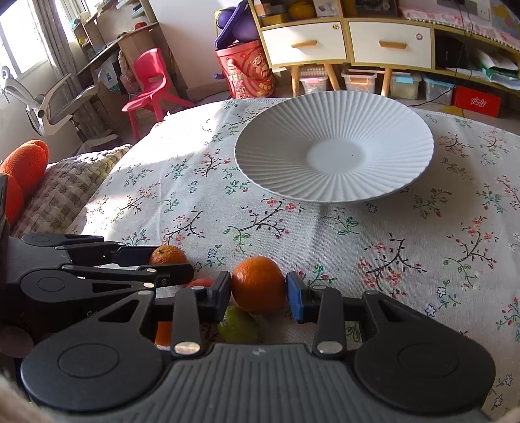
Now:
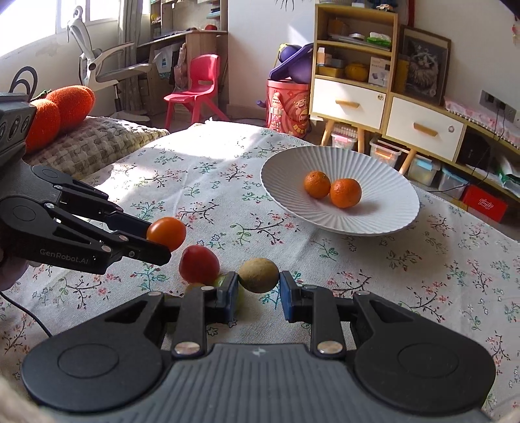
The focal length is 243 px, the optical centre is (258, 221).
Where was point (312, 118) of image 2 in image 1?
[274, 70]
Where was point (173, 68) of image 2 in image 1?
[119, 78]
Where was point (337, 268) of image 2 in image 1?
[363, 243]
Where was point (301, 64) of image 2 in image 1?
[243, 22]
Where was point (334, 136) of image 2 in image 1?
[303, 80]
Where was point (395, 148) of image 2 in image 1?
[369, 72]
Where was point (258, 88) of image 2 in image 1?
[209, 63]
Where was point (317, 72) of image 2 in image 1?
[262, 25]
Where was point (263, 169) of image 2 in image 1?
[236, 150]
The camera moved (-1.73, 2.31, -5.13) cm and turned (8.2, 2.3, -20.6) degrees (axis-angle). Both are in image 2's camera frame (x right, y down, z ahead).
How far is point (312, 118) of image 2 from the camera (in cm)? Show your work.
Same point in image 1: (274, 70)
Lens distortion: too large to triangulate
Depth ≈ 128.6 cm
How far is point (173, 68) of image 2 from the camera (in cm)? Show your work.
Same point in image 1: (119, 78)
Lens distortion: too large to triangulate
Depth ≈ 139.4 cm
